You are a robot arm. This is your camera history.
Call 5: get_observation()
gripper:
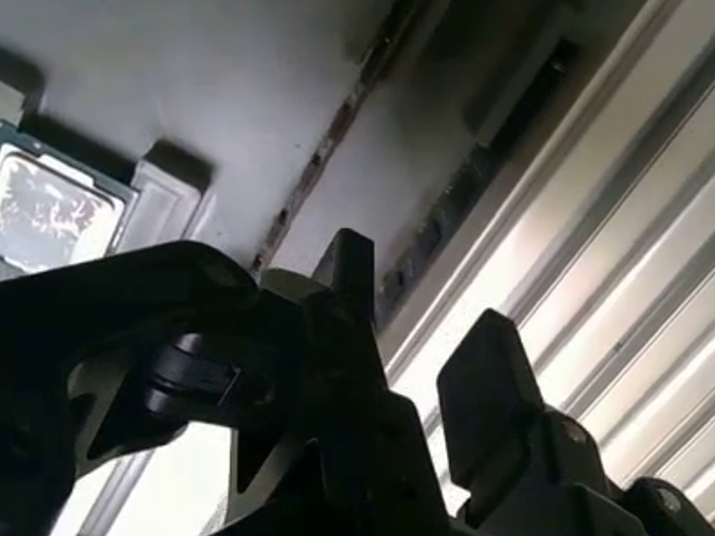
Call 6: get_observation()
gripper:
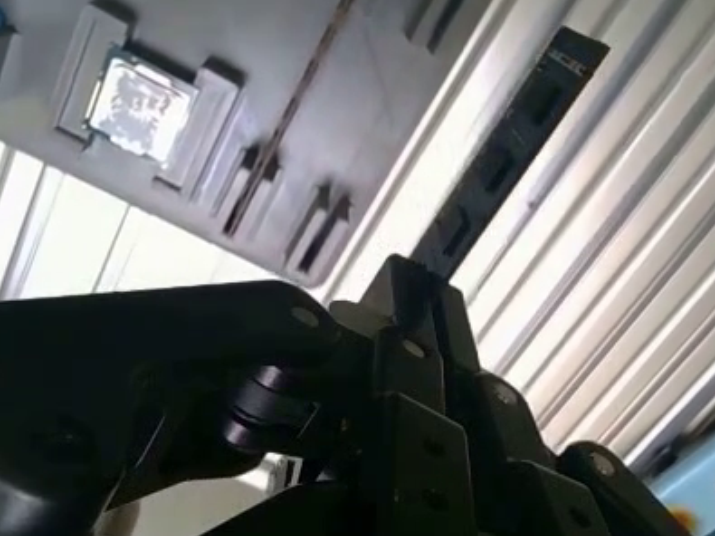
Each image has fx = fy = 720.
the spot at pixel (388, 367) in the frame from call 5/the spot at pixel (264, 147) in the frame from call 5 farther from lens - The spot at pixel (388, 367) in the frame from call 5.
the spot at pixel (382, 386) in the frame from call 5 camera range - 3.9 in.
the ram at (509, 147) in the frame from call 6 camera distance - 5.7 in.
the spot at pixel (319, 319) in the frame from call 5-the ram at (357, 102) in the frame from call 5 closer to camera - The spot at pixel (319, 319) in the frame from call 5.
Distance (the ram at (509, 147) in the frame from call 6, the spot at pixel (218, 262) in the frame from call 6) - 8.9 in.
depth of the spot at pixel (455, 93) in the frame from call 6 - 12.4 in.
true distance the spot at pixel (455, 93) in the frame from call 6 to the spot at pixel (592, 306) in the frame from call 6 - 5.1 in.
